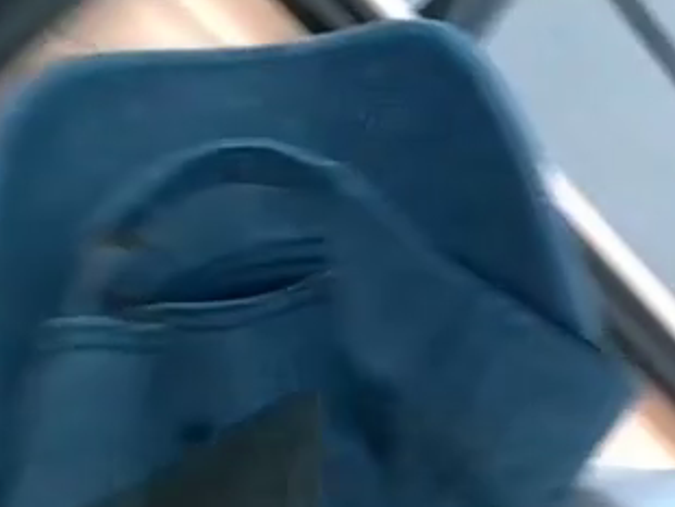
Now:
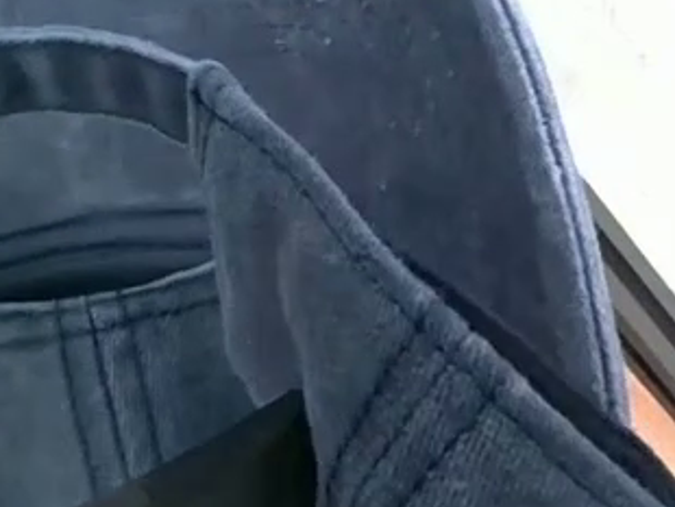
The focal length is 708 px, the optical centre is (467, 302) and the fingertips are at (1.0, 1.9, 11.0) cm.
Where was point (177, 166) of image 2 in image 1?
[308, 212]
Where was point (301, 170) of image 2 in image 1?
[390, 222]
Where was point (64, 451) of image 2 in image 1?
[257, 390]
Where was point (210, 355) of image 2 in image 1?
[331, 331]
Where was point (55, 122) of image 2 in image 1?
[242, 190]
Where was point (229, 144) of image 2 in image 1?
[347, 209]
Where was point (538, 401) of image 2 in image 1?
[530, 324]
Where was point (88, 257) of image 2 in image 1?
[263, 269]
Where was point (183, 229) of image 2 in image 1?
[315, 250]
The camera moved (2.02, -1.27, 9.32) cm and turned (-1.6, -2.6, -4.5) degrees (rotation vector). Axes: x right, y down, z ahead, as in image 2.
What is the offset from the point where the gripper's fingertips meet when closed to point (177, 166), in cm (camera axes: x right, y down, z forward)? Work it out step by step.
Same point in image 1: (308, 212)
Lens distortion: small
With the camera's turn undone = (308, 212) rotated by (1.6, 2.6, 4.5) degrees = (349, 182)
Disparity in x = 349 - 177 = 172 px
Pixels from centre = 349 - 467 = -118 px
Depth = (focal length × move right - pixels from centre × move ahead) / disparity = (708 × 2.02 - (-118) × 9.32) / 172 = (1430.16 - (-1099.76)) / 172 = 2529.92 / 172 = 14.7 cm
Right of the camera = (x - centre x) × depth / focal length = (177 - 467) × 14.7 / 708 = -6.0 cm
Down from the camera = (y - centre y) × depth / focal length = (166 - 302) × 14.7 / 708 = -2.8 cm
From the fingertips = (right, down, depth) - fingertips = (-6.0, -2.8, 14.7) - (1.0, 1.9, 11.0) = (-7.0, -4.7, 3.7) cm
Is that point where the fingertips would close? no
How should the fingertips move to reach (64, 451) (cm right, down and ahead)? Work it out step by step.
Same point in image 1: (257, 390)
Lens distortion: small
With the camera's turn undone = (257, 390) rotated by (1.6, 2.6, 4.5) degrees = (287, 354)
Disparity in x = 287 - 64 = 223 px
Pixels from centre = 287 - 467 = -180 px
Depth = (focal length × move right - pixels from centre × move ahead) / disparity = (708 × 2.02 - (-180) × 9.32) / 223 = (1430.16 - (-1677.6)) / 223 = 3107.76 / 223 = 13.9 cm
Right of the camera = (x - centre x) × depth / focal length = (64 - 467) × 13.9 / 708 = -7.9 cm
Down from the camera = (y - centre y) × depth / focal length = (451 - 302) × 13.9 / 708 = 2.9 cm
From the fingertips = (right, down, depth) - fingertips = (-7.9, 2.9, 13.9) - (1.0, 1.9, 11.0) = (-8.9, 1.0, 2.9) cm
Is that point where the fingertips would close? no
